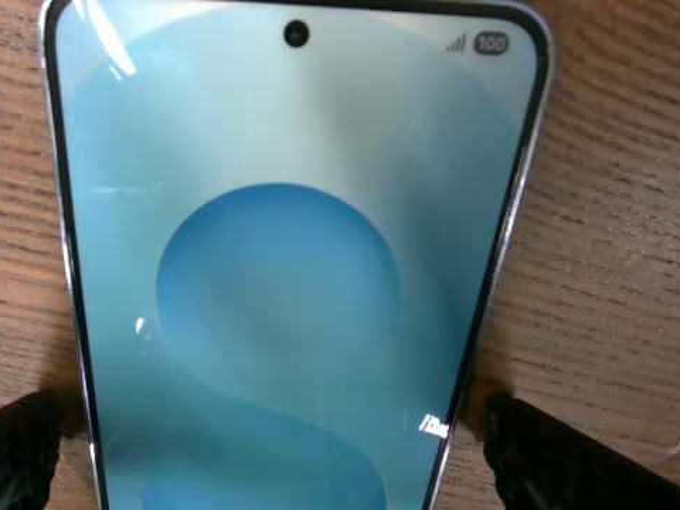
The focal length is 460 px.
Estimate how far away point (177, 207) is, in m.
0.074
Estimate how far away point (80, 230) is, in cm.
7.7
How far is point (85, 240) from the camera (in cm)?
7.7
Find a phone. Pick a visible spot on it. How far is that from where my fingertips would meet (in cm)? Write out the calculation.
Where the fingertips would meet: at (275, 419), depth ~ 9.5 cm
Phone: at (293, 136), depth ~ 6.9 cm
Forward = object depth - fingertip depth = 6.9 - 9.5 = -2.6 cm
Right of the fingertips ~ 0.3 cm
Down from the fingertips ~ -5.2 cm
Straight-line distance = sqrt(forward**2 + right**2 + down**2) = sqrt((-2.6)**2 + 0.3**2 + (-5.2)**2) = 5.8 cm
